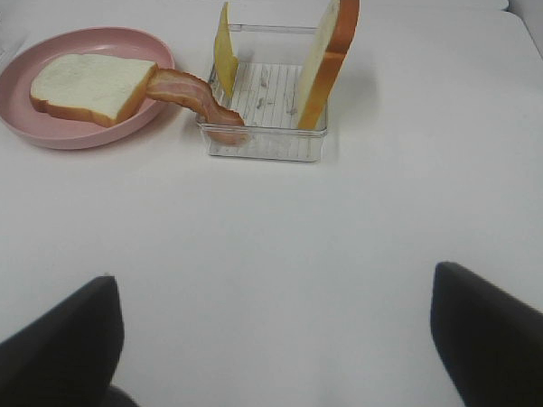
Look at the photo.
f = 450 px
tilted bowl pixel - no tilted bowl in view
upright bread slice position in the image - (324, 64)
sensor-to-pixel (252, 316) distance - 36.3 centimeters
